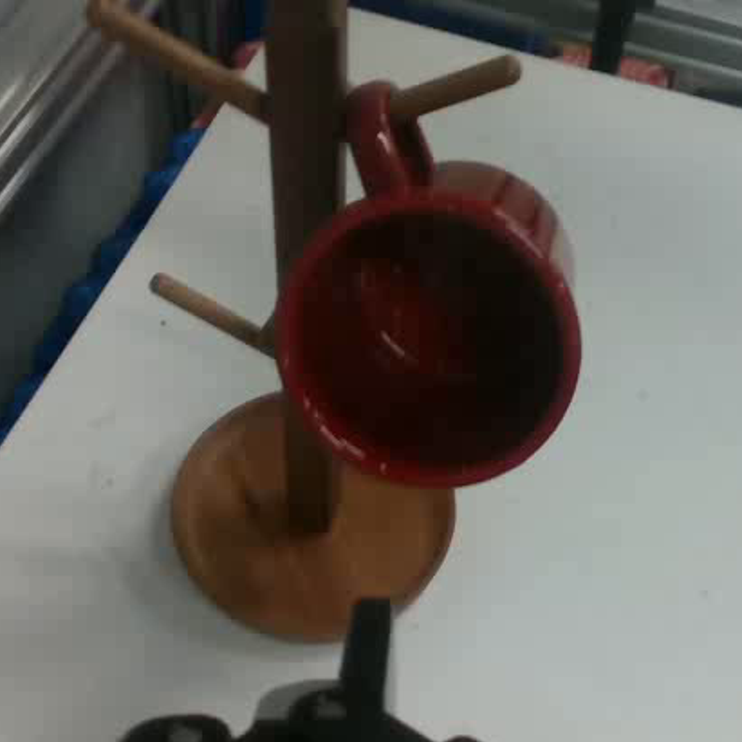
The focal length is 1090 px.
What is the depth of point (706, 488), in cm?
61.5
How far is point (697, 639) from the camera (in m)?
0.561
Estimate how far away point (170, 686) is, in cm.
52.3
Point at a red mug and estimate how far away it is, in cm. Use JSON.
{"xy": [430, 327], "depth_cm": 42.5}
